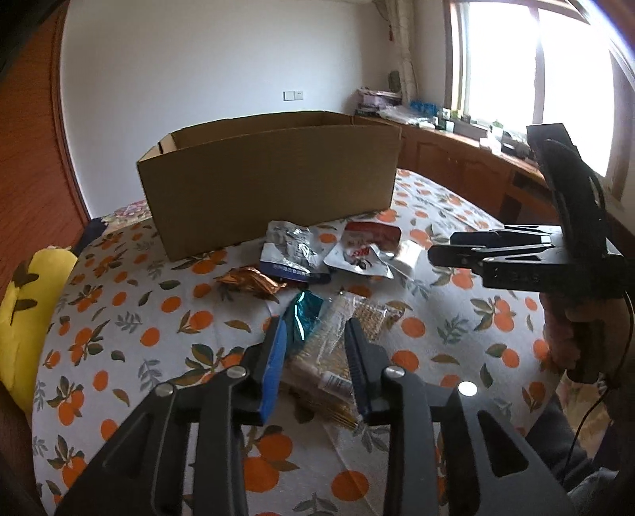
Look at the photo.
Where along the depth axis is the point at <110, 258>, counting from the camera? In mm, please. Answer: 256 mm
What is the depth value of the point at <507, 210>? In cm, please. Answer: 106.5 cm
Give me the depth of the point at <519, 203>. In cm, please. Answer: 101.8 cm
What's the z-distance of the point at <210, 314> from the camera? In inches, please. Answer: 7.7 in
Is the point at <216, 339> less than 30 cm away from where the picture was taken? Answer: yep
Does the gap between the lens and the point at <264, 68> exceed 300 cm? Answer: nope
